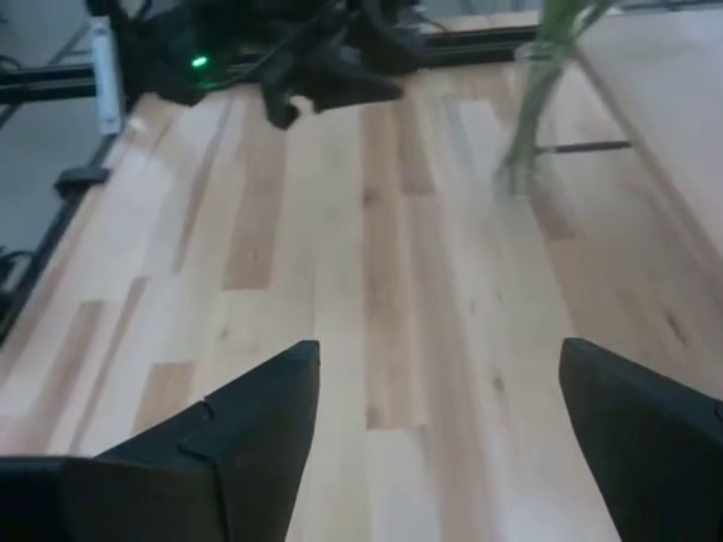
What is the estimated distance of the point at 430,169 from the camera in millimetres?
551

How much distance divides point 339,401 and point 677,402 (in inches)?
12.54

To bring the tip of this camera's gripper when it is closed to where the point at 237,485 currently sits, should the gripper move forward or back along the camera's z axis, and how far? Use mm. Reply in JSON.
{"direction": "back", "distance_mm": 42}

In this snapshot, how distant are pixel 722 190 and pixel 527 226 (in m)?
0.207

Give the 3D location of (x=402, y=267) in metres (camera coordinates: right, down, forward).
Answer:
(0.040, -0.004, 0.457)

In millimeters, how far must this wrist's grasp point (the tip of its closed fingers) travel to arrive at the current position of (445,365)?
285

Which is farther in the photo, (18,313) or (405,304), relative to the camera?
(18,313)

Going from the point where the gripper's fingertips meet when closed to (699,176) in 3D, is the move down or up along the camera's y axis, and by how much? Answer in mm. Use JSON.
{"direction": "up", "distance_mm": 77}

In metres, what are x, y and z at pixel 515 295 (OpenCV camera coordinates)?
(0.136, 0.022, 0.421)

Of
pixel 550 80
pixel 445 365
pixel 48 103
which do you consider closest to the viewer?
pixel 445 365

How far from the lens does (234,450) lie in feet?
0.212

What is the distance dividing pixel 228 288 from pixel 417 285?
17.6 centimetres

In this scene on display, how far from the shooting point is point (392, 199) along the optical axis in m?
0.524

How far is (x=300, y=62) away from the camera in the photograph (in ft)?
1.285

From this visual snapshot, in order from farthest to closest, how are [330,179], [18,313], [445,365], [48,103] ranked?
1. [48,103]
2. [330,179]
3. [18,313]
4. [445,365]

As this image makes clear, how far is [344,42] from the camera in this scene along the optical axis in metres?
0.443

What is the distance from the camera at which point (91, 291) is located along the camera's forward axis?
1.564ft

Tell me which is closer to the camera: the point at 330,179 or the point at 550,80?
the point at 550,80

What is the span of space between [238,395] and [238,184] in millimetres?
518

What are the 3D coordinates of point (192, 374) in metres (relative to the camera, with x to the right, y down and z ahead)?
(-0.136, 0.083, 0.403)

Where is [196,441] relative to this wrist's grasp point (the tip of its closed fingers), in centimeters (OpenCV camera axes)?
(-3.9, 0.3, -4.5)

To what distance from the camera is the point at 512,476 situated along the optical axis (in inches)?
12.61

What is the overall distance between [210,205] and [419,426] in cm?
34.0

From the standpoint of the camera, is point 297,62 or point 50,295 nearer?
point 297,62

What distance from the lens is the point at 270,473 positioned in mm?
78

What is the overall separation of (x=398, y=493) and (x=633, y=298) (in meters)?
0.257

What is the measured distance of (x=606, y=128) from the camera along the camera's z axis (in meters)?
0.572
